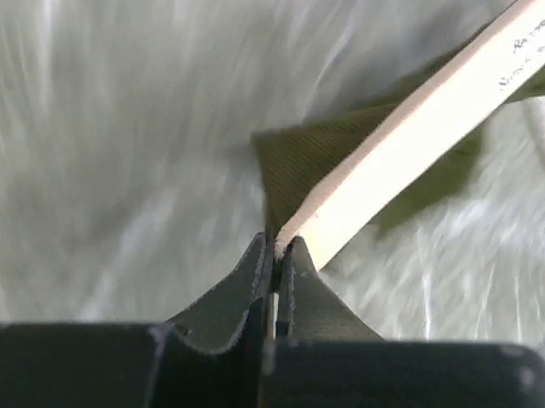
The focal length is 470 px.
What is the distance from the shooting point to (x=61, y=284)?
248mm

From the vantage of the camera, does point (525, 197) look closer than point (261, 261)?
No

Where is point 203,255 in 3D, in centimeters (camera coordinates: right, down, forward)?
(-4.1, 3.0, 28.7)

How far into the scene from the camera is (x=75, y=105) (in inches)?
9.87

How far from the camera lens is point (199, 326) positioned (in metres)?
0.079

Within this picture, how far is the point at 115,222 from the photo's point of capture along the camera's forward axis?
26.1 cm

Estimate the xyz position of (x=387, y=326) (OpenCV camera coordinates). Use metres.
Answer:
(0.088, 0.094, 0.361)

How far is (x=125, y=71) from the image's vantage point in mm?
263

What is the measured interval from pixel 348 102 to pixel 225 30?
0.103 m

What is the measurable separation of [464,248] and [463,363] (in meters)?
0.406

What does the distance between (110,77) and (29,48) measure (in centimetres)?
4.0

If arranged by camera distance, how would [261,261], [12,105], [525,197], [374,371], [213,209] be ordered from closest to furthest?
[374,371]
[261,261]
[12,105]
[213,209]
[525,197]

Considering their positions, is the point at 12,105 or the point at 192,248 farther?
the point at 192,248

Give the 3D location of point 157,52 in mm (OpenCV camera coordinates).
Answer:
(-66, -87, 272)

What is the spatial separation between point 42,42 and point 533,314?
47.7cm

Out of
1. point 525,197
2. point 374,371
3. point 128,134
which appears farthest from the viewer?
point 525,197

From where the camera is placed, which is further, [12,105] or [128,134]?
[128,134]

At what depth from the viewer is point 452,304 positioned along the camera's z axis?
1.306 ft

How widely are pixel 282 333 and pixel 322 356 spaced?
4.6 cm

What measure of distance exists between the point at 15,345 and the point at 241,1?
0.297 metres

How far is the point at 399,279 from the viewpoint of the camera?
367 mm

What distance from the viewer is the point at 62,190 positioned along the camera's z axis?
24.8 centimetres

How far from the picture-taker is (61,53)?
0.812 ft
